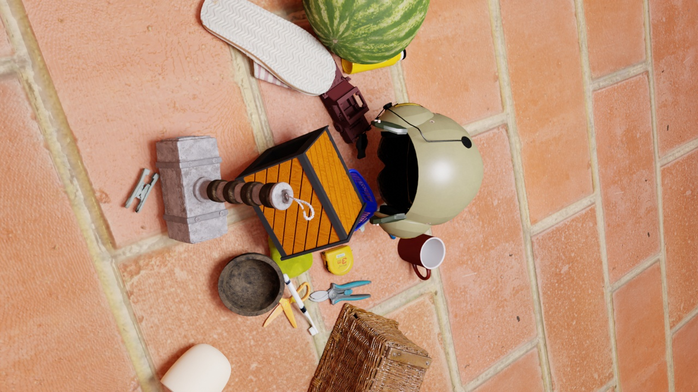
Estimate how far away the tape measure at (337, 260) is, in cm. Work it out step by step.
Opposite edges: (324, 265), (353, 256)
True span across the line of sight ≈ 6.3 cm
Span in the image = √((353 - 324)² + (265 - 256)²) = 30 px
Focal length ≈ 500 px
Depth = focal length × true span / span in the image = 500 × 6.3 / 30 = 105.0 cm
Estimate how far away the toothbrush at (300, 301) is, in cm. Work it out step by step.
Opposite edges: (284, 273), (315, 334)
True span across the line of sight ≈ 13.8 cm
Span in the image = √((315 - 284)² + (334 - 273)²) = 68 px
Depth = focal length × true span / span in the image = 500 × 13.8 / 68 = 101.5 cm
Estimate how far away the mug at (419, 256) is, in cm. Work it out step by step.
Opposite edges: (397, 251), (445, 251)
True span across the line of sight ≈ 11.0 cm
Span in the image = 445 - 397 = 48 px
Depth = focal length × true span / span in the image = 500 × 11.0 / 48 = 114.6 cm
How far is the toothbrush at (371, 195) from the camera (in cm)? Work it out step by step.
Opposite edges: (366, 182), (394, 239)
True span across the line of sight ≈ 14.1 cm
Span in the image = √((394 - 366)² + (239 - 182)²) = 64 px
Depth = focal length × true span / span in the image = 500 × 14.1 / 64 = 110.2 cm
